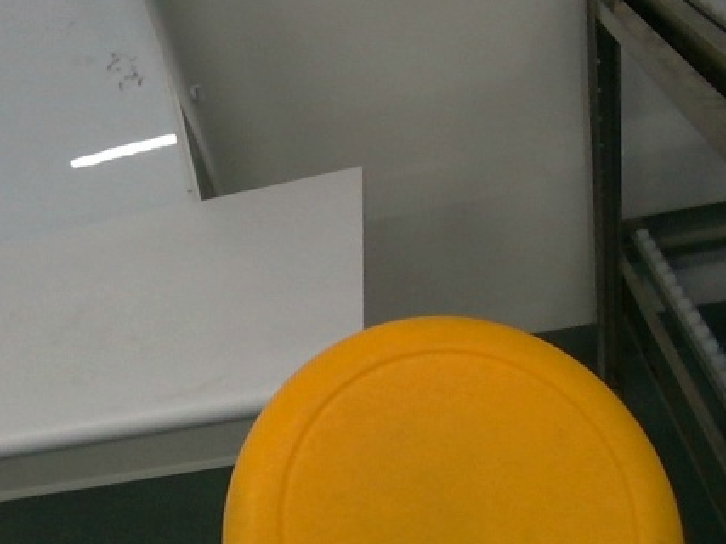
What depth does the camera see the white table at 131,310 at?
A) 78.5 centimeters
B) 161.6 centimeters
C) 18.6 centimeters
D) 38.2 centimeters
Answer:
A
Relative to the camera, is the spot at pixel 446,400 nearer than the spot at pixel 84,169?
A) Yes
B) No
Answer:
A
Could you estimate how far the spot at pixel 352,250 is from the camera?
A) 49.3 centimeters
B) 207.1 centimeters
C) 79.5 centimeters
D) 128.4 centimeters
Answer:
C
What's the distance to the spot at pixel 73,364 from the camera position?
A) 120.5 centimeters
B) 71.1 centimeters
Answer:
B
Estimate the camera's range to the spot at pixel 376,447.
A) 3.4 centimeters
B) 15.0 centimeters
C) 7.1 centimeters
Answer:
C
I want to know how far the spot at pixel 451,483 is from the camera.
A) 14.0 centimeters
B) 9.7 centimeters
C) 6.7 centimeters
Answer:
C
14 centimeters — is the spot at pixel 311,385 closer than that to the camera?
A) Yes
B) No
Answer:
A
